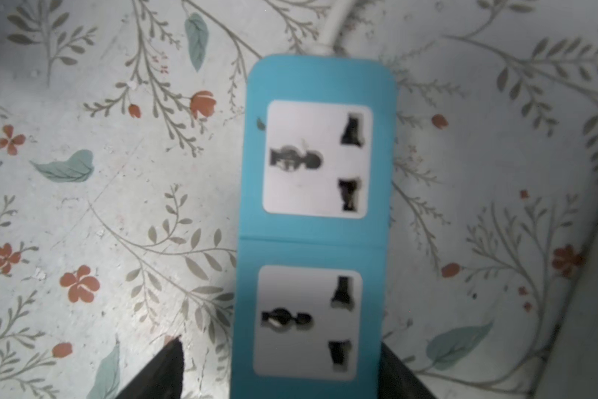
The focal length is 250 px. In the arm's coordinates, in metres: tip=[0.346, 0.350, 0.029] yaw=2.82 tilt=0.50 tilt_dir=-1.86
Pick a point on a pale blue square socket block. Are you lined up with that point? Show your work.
Pale blue square socket block: at (280, 239)
Spot straight below the gripper: (273, 354)
Offset right in the image ~ 0.002 m
Offset up in the image ~ 0.042 m
Image right, in the arm's axes = (cos(yaw), sin(yaw)) = (cos(2.82), sin(2.82)) = (-0.949, 0.316)
Image up, in the arm's axes = (-sin(yaw), cos(yaw)) = (-0.316, -0.949)
Move = offset right * image right + offset up * image up = 0.002 * (-0.949, 0.316) + 0.042 * (-0.316, -0.949) = (-0.015, -0.039) m
New position = tip + move = (0.346, 0.350) + (-0.015, -0.039) = (0.331, 0.311) m
Length of the move = sqrt((-0.015)**2 + (-0.039)**2) = 0.042 m
Lined up (within 0.02 m)? 0.042 >= 0.02, so no
